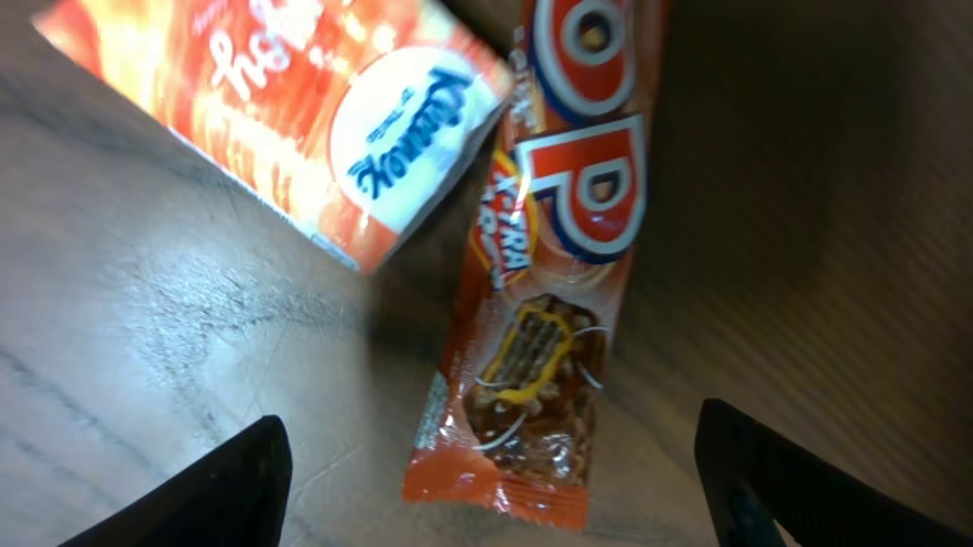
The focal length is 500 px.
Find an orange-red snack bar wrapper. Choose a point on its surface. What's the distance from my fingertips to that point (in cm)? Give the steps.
Where the fingertips would meet: pixel (481, 452), depth ≈ 9.5 cm
Orange-red snack bar wrapper: pixel (502, 456), depth ≈ 12.0 cm
Ahead = object depth - fingertip depth = 12.0 - 9.5 = 2.5 cm
Right of the fingertips ≈ 0.5 cm
Down from the fingertips ≈ 1.0 cm
Straight-line distance = sqrt(ahead^2 + right^2 + down^2) = sqrt(2.5^2 + 0.5^2 + 1.0^2) = 2.7 cm
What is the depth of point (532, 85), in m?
0.10
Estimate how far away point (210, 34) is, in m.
0.09
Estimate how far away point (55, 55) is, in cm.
11.2
